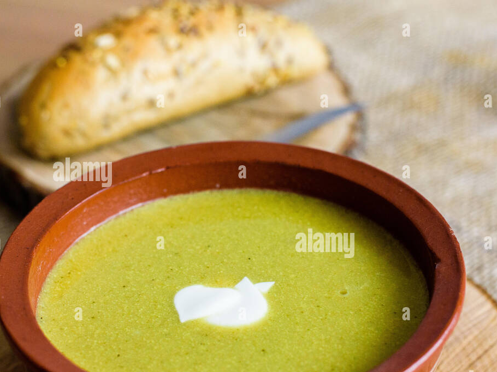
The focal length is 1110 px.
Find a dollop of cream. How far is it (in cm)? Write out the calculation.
Pixel: (223, 304)
Edges: (175, 306), (266, 301)
Apparent size = sqrt((266 - 175)^2 + (306 - 301)^2) = 91 px
True size ≈ 3.1 cm
Distance = focal length * true size / apparent size = 1110 * 3.1 / 91 = 37.8 cm
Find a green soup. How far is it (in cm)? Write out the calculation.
Pixel: (221, 251)
Edges: (36, 305), (426, 291)
Apparent size = sqrt((426 - 36)^2 + (305 - 291)^2) = 390 px
True size ≈ 13.6 cm
Distance = focal length * true size / apparent size = 1110 * 13.6 / 390 = 38.7 cm
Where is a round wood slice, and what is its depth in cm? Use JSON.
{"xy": [176, 132], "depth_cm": 59.0}
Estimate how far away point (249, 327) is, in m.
0.371
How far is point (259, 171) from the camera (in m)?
0.432
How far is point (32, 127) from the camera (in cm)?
54.2
